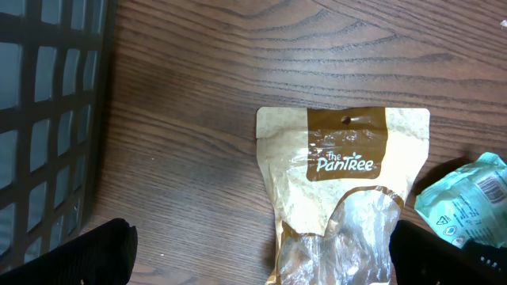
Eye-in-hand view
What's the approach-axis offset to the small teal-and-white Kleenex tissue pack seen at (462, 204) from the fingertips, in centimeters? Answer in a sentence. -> Along the tool axis, the small teal-and-white Kleenex tissue pack seen at (462, 204) sits beyond the tool tip by 11.1 centimeters.
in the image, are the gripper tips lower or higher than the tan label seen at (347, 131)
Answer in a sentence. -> In the image, the gripper tips appear lower than the tan label seen at (347, 131).
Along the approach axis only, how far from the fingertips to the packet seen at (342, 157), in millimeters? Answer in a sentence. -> The approach depth from the fingertips to the packet seen at (342, 157) is about 120 millimeters.
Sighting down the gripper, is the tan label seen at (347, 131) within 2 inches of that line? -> No
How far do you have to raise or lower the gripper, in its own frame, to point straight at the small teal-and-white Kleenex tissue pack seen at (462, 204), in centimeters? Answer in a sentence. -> In the gripper's own frame, the vertical correction needed to align with the small teal-and-white Kleenex tissue pack seen at (462, 204) is 7.8 centimeters down.
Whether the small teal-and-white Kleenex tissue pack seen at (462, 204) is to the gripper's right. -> Yes
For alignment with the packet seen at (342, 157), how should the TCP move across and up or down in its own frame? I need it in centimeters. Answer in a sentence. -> Aligning the claw with the packet seen at (342, 157) in the gripper's own frame takes 7.5 centimeters to the right and 3.5 centimeters down.
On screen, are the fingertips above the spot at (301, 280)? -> Yes.
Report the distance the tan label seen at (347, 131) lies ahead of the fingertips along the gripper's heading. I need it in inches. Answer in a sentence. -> The gripper's remaining advance to be level with the tan label seen at (347, 131) is 5.0 inches.
